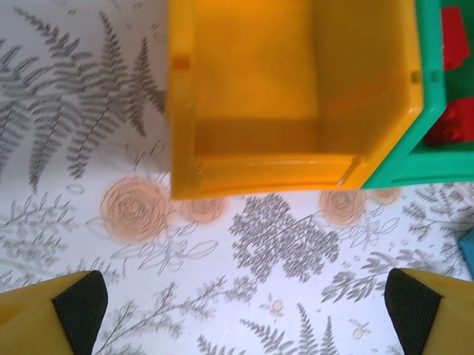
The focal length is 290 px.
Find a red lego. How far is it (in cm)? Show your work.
Position in the image: (453, 127)
Endpoints: (449, 103), (449, 143)
Apparent size = 143 − 103 = 40 px
Actual size ≈ 3.0 cm
Distance from the camera = focal length × actual size / apparent size = 290 × 3.0 / 40 = 21.8 cm
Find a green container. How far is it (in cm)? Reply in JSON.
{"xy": [412, 163], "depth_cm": 18.0}
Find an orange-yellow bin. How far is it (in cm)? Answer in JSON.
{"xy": [295, 94], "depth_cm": 20.7}
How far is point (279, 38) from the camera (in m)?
0.20
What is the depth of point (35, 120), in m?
0.16
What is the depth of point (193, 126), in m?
0.12
